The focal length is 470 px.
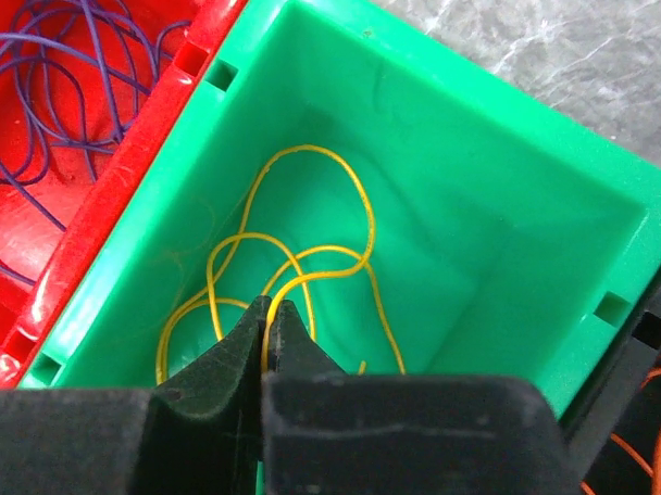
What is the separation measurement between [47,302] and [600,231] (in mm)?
147

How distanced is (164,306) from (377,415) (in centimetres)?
14.2

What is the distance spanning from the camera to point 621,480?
0.192 m

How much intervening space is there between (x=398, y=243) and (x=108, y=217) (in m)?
0.114

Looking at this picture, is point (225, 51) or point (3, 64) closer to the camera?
point (225, 51)

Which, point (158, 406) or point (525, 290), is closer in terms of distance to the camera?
point (158, 406)

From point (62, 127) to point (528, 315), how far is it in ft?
0.639

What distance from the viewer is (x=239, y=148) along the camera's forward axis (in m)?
0.143

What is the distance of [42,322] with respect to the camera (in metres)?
0.118

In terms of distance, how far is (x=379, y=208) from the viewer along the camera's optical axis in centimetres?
19.4

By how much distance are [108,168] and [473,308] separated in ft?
0.455

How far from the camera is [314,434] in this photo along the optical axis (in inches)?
1.22

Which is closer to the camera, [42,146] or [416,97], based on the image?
[416,97]

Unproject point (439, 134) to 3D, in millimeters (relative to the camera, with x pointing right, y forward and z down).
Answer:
(31, 140, -33)

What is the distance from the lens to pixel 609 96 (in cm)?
19.8

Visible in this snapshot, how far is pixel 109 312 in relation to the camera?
119 mm

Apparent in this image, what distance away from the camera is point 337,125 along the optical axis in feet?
0.615

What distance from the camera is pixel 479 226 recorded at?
191 millimetres

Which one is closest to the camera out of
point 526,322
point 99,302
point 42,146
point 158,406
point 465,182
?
point 158,406

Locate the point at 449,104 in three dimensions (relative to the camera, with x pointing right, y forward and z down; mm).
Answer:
(30, 123, -36)

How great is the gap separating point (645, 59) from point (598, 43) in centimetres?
1.9

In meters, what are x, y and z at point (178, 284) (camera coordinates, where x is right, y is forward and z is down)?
(-0.054, 0.162, 0.013)

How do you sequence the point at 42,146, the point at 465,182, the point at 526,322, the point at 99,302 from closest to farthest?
the point at 99,302 → the point at 526,322 → the point at 465,182 → the point at 42,146
